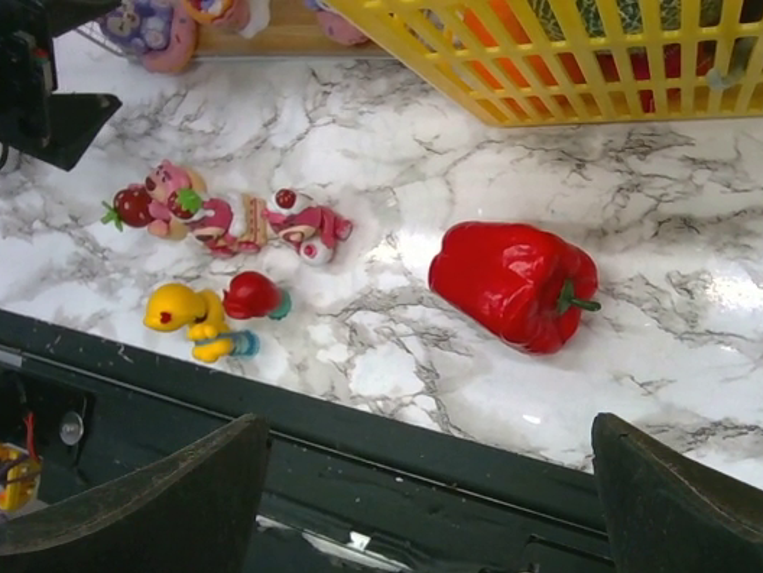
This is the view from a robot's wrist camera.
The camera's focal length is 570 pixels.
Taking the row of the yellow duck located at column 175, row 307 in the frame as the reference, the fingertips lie below it.
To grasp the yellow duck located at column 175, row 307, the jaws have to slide left.
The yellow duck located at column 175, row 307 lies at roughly 414 millimetres from the camera.
